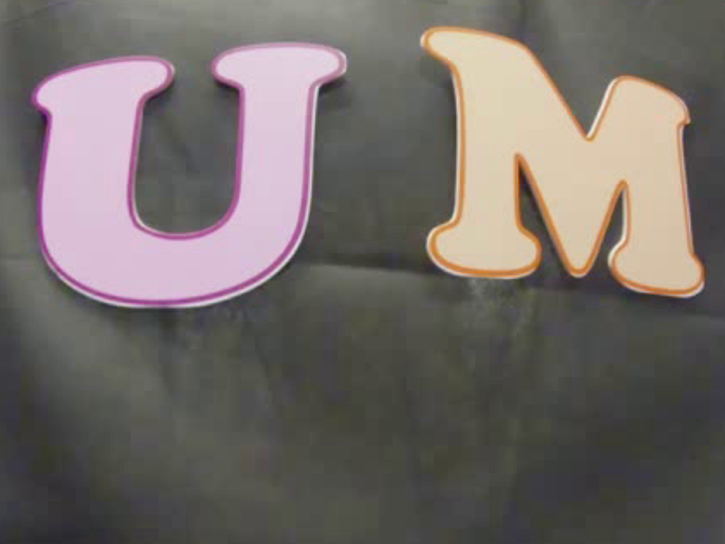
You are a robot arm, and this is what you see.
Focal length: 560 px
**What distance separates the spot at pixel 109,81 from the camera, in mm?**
Roughly 534 millimetres.

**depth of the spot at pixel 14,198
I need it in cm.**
Roughly 51.9 centimetres.

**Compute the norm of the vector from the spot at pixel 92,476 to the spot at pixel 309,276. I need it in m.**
Roughly 0.312 metres.

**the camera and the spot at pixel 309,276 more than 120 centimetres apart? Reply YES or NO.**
NO.

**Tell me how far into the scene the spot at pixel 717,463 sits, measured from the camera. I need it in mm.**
Roughly 547 millimetres.

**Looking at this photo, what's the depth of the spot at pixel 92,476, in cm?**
Roughly 48.0 centimetres.

